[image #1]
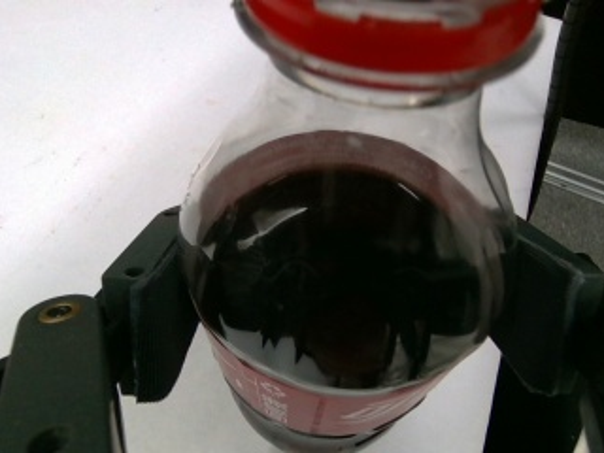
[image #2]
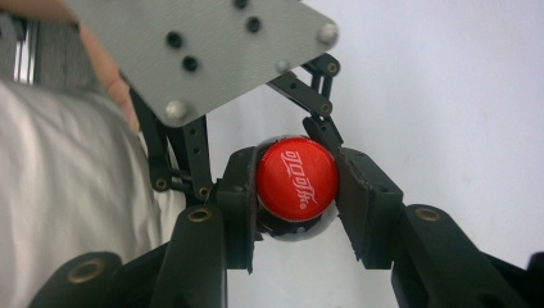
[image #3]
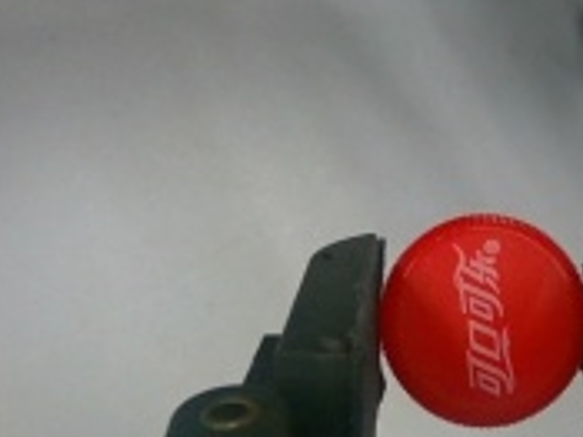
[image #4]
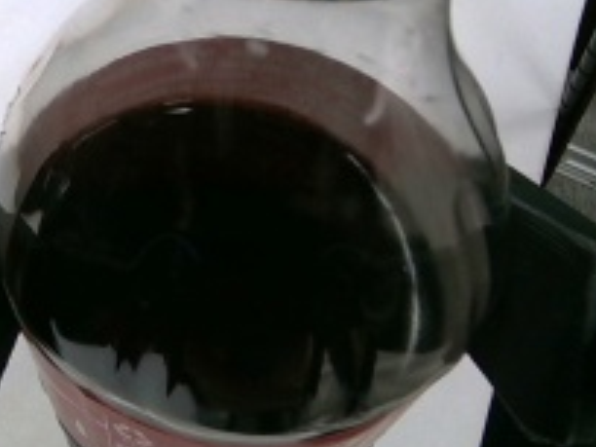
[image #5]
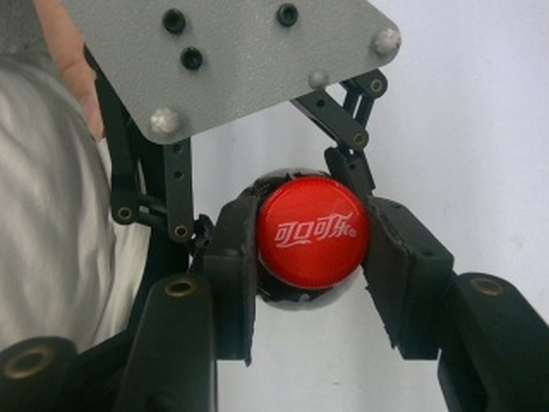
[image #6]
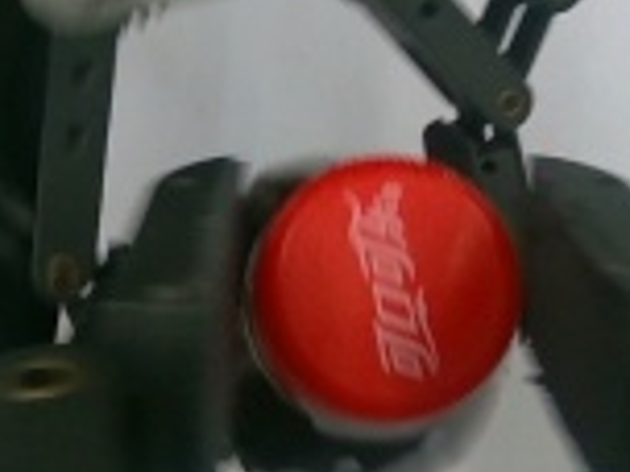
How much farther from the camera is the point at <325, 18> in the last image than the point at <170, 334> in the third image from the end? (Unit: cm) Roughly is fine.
26 cm
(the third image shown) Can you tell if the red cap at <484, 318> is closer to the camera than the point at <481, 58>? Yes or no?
yes
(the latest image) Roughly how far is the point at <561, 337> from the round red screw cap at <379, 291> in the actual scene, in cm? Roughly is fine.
2 cm
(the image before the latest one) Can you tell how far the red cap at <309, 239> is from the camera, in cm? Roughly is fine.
10 cm
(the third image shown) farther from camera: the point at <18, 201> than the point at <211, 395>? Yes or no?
yes
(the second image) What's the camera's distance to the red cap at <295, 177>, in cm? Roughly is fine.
10 cm
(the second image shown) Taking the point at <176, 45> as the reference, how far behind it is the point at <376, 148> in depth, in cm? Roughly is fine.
21 cm
